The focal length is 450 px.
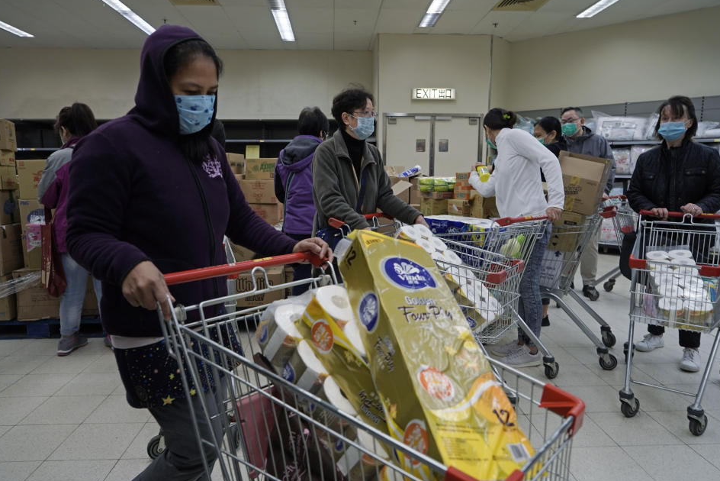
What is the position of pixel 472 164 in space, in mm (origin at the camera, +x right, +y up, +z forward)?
(2224, 1501, 8923)

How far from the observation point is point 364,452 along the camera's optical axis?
799mm

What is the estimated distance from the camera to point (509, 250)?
254 cm

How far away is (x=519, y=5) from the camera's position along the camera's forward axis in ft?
23.2

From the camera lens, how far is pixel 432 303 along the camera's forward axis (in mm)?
926

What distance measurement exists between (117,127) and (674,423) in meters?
2.94

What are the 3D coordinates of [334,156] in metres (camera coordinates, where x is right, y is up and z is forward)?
(-0.14, 0.47, 2.50)

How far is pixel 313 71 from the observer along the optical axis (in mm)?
9602

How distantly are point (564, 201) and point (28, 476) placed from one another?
135 inches

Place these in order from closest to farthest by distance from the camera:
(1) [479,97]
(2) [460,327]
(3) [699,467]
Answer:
(2) [460,327] < (3) [699,467] < (1) [479,97]

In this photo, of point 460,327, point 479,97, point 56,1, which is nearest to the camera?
point 460,327

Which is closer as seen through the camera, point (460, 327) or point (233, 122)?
point (460, 327)

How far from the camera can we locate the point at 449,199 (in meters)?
4.08

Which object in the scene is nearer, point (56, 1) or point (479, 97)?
point (56, 1)

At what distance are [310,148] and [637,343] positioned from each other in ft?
9.35

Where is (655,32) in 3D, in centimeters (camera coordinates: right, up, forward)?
(513, 361, 783)

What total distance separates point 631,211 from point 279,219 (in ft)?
10.9

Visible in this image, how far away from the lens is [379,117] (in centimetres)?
868

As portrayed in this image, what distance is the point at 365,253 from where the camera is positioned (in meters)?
0.94

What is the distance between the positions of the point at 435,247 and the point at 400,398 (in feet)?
4.28

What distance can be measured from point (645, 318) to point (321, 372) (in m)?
2.27

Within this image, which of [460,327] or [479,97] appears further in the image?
[479,97]

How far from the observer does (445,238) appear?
2.37 metres
